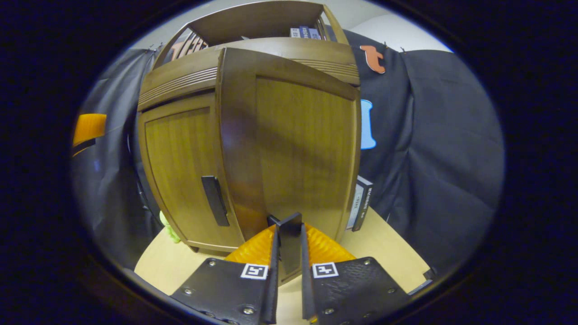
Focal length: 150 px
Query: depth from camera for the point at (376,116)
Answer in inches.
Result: Somewhere near 25.2in.
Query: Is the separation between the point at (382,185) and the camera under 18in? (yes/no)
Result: no
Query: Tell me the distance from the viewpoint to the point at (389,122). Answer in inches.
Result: It's about 25.3in away.
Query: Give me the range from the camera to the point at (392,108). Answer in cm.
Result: Close to 62.0cm.
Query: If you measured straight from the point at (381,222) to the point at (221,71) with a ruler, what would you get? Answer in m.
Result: Just about 0.728m.
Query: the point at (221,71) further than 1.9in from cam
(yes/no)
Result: yes
